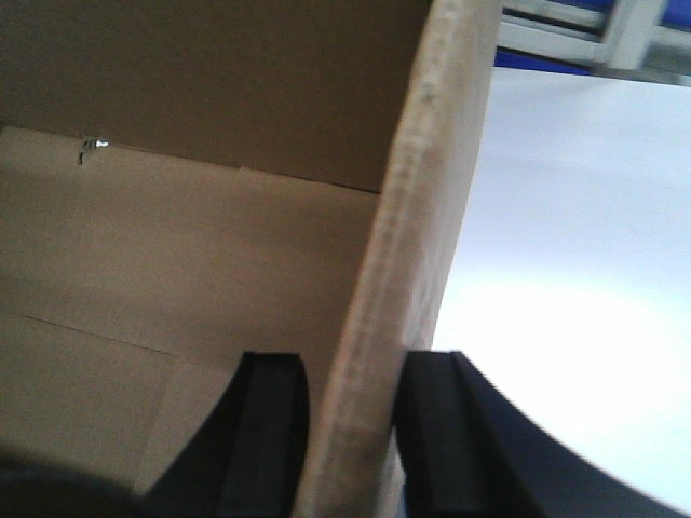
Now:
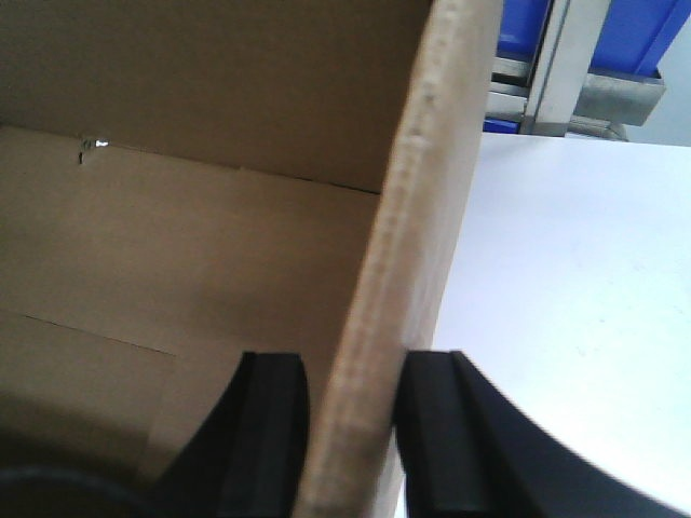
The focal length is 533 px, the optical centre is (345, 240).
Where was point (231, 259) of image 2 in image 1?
[239, 262]
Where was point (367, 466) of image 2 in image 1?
on the gripper
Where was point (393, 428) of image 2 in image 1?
on the gripper
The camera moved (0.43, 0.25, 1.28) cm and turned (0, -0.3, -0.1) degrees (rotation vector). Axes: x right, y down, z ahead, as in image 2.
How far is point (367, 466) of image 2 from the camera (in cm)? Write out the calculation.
In image 1: it moves with the camera, so can't triangulate
Depth by eye ≈ 8.2 cm
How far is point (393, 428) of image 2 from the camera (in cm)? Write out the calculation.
In image 1: it moves with the camera, so can't triangulate
Depth by eye ≈ 9.8 cm
